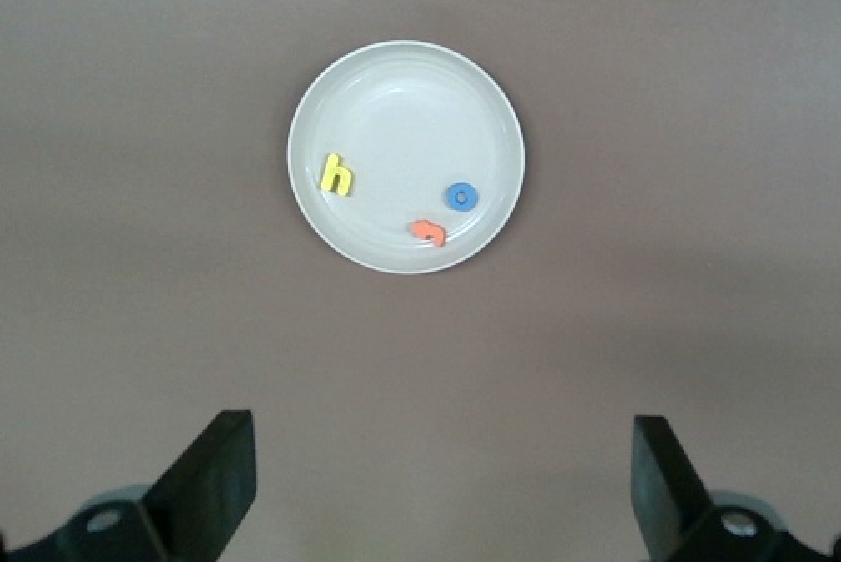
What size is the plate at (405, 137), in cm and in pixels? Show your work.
True size ≈ 19.9 cm
Edge pixels: (288, 157), (523, 157)
Size in pixels = 523 - 288 = 235 px
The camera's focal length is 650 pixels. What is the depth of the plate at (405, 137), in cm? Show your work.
Distance from the camera = focal length · true size / size in pixels = 650 · 19.9 / 235 = 55.0 cm
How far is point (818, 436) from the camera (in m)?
0.620
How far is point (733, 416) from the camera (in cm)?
61.5
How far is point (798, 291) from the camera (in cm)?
59.3
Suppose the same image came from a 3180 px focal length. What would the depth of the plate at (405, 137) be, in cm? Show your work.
Distance from the camera = focal length · true size / size in pixels = 3180 · 19.9 / 235 = 269.3 cm
